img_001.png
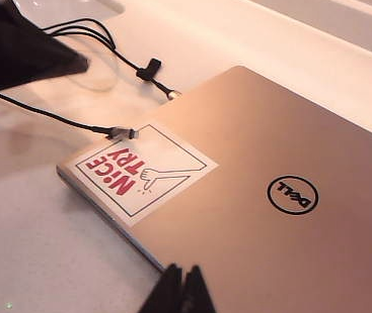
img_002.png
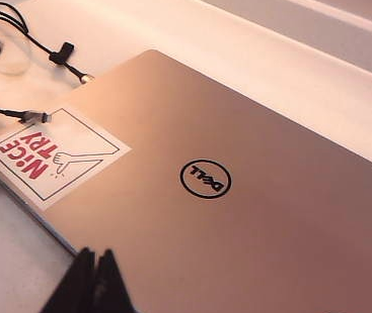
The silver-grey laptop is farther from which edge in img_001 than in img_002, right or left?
Left.
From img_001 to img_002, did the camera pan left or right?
Right.
